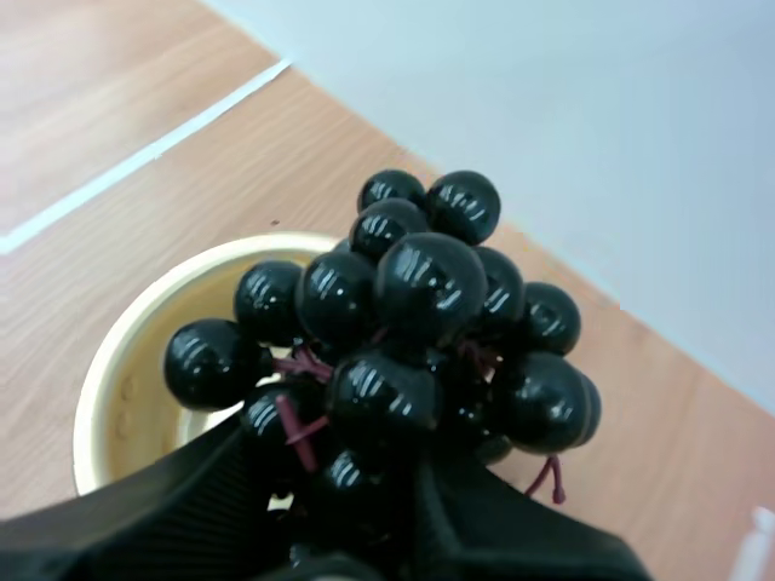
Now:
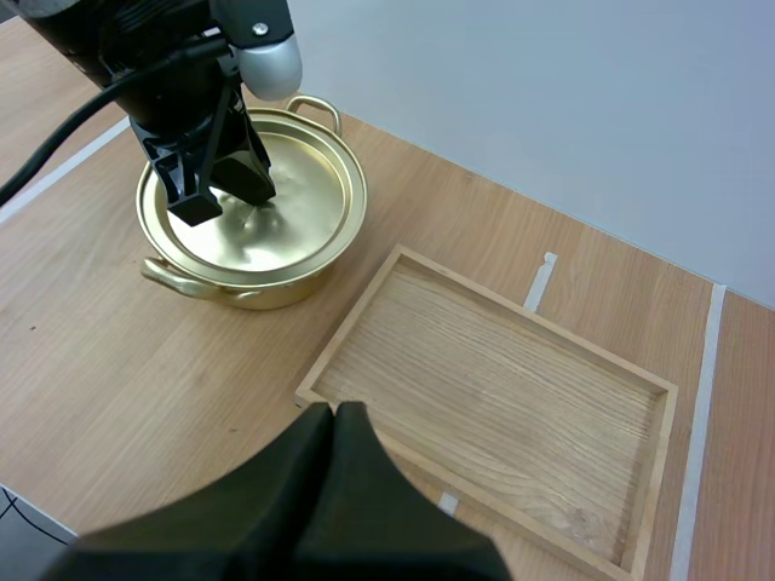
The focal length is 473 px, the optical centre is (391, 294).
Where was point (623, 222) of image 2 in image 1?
out of view
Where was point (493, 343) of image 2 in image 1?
out of view
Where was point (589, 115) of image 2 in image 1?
out of view
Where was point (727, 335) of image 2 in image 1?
out of view
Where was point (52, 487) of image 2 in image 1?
out of view
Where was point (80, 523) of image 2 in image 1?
out of view
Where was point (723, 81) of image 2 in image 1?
out of view
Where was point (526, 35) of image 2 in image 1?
out of view
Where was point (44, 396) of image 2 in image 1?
out of view
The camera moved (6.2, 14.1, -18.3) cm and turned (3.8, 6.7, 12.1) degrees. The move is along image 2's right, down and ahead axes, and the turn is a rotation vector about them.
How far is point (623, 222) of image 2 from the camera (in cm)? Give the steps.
Match in image 1: out of view, so can't triangulate
Depth ≈ 46.2 cm
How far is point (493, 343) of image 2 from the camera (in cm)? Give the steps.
Match in image 1: out of view, so can't triangulate
Depth ≈ 39.3 cm
